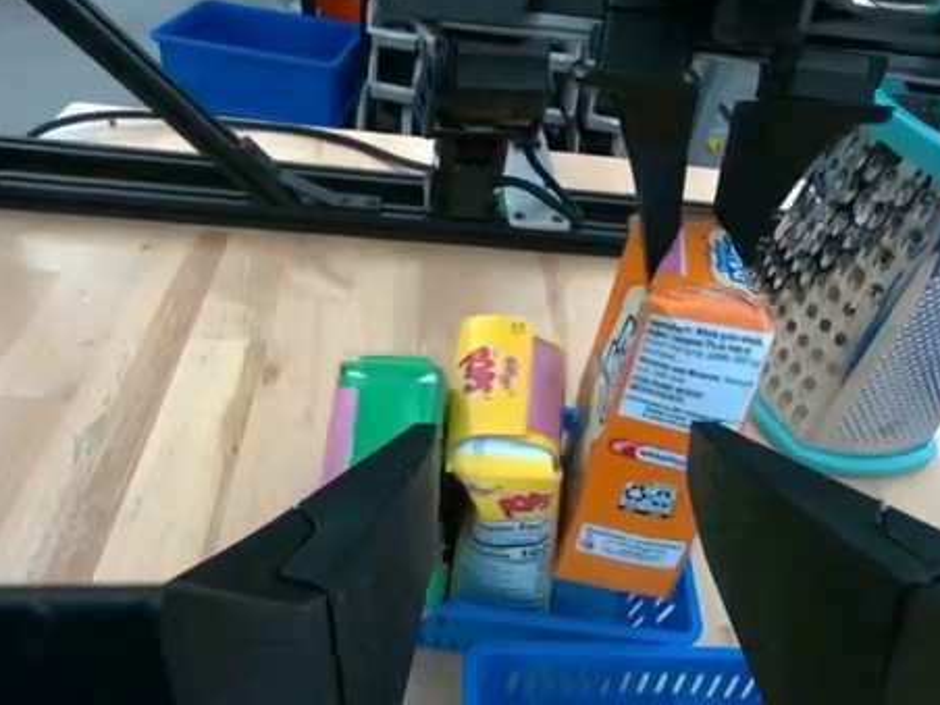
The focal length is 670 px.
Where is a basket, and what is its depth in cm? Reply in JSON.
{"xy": [265, 61], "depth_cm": 187.1}
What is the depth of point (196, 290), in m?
0.441
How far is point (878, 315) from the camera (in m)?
0.353
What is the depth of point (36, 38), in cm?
259.3
